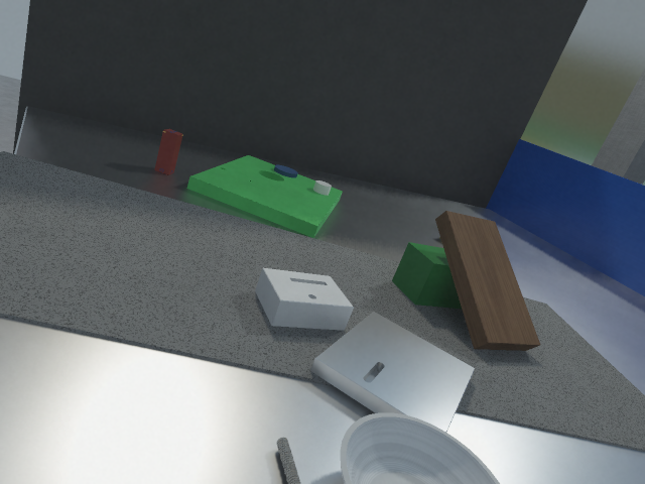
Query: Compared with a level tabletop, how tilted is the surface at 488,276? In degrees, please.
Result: approx. 34°
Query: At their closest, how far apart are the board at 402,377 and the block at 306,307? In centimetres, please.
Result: approx. 0.8 centimeters
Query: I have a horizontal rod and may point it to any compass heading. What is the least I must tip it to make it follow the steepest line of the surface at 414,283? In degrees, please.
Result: approx. 90°
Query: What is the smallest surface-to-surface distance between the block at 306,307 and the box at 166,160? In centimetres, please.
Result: approx. 26.5 centimeters
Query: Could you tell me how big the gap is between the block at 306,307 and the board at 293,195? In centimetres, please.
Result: approx. 14.7 centimeters
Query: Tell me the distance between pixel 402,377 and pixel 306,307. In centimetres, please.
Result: approx. 8.4 centimeters
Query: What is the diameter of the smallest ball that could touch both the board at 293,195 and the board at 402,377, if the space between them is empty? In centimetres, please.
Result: approx. 17.2 centimeters
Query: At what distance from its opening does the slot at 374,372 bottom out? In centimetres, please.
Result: approx. 0.7 centimeters
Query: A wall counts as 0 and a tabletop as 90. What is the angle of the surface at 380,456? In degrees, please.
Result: approx. 49°
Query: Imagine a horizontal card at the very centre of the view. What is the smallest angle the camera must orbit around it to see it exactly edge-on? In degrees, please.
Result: approx. 20°
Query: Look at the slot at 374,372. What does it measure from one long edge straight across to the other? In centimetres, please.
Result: approx. 0.6 centimeters
